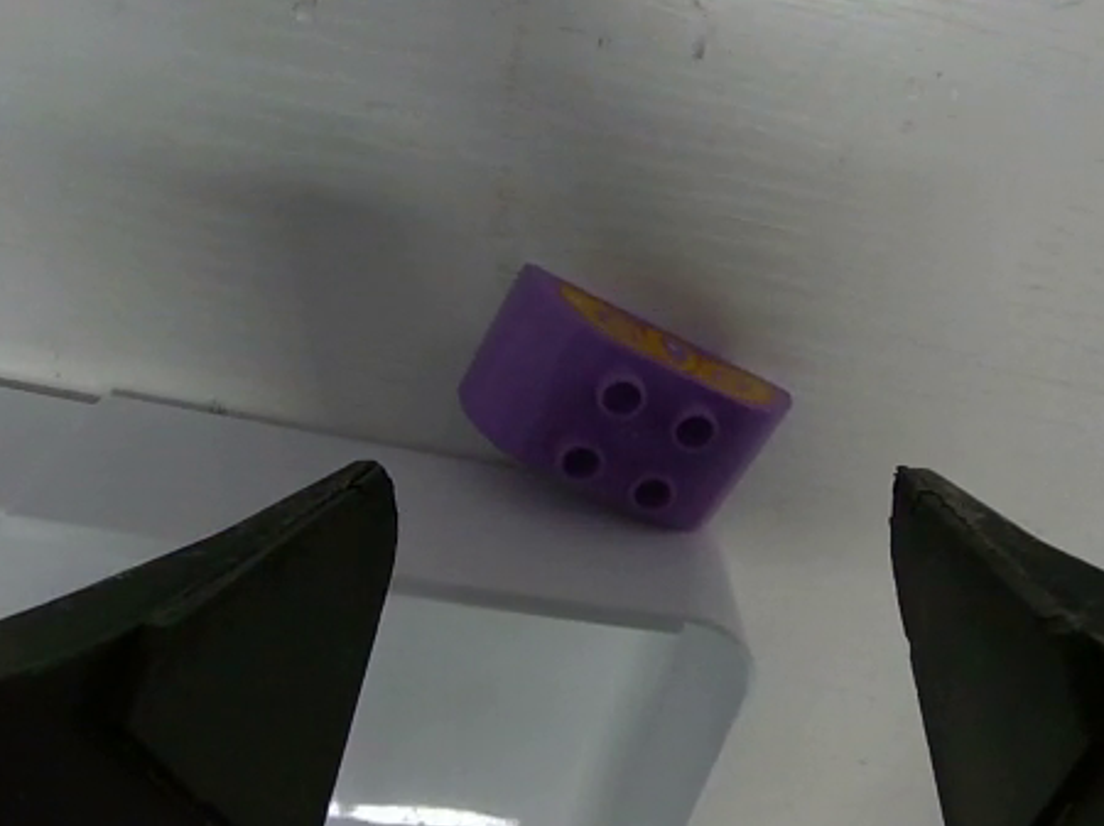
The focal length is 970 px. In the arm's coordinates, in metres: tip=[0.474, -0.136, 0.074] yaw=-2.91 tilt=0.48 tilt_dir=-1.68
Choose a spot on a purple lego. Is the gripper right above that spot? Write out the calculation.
Purple lego: at (580, 388)
Going straight down, the gripper lands at: (615, 392)
Gap right in the image ≈ -0.006 m
Gap up in the image ≈ 0.000 m
Image right, in the arm's axes = (cos(yaw), sin(yaw)) = (cos(-2.91), sin(-2.91)) = (-0.973, -0.230)
Image up, in the arm's axes = (-sin(yaw), cos(yaw)) = (0.230, -0.973)
Move = gap right * image right + gap up * image up = -0.006 * (-0.973, -0.230) + 0.000 * (0.230, -0.973) = (0.006, 0.001) m
New position = tip + move = (0.474, -0.136) + (0.006, 0.001) = (0.480, -0.135) m
Distance to move = sqrt(0.006^2 + 0.001^2) = 0.006 m
Lined up (within 0.02 m)? 0.006 < 0.02, so yes
